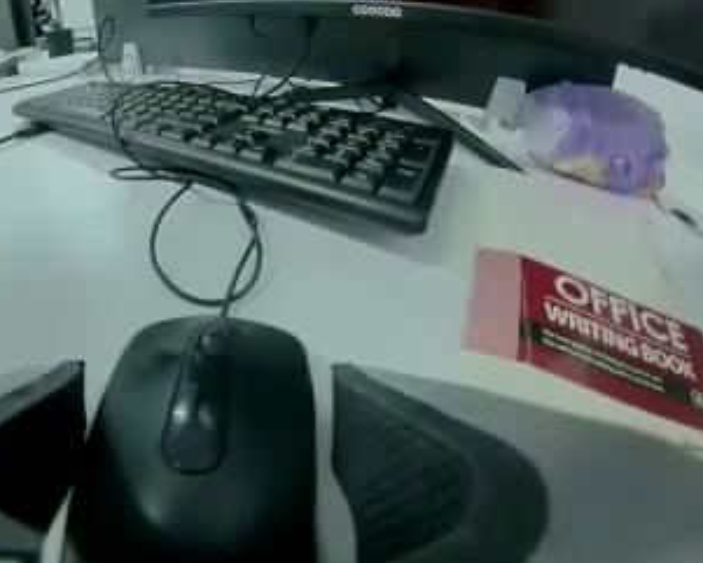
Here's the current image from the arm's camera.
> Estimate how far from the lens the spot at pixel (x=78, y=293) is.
Approx. 13.2 centimeters.
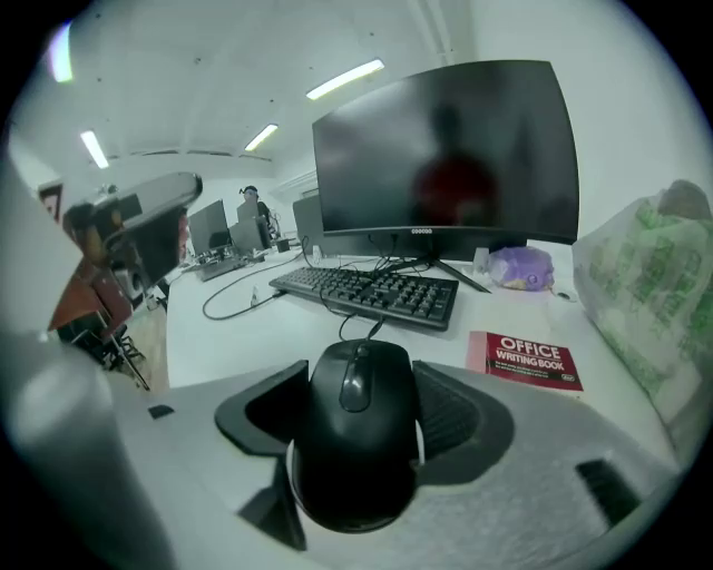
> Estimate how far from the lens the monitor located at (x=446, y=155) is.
Approx. 26.6 centimeters.
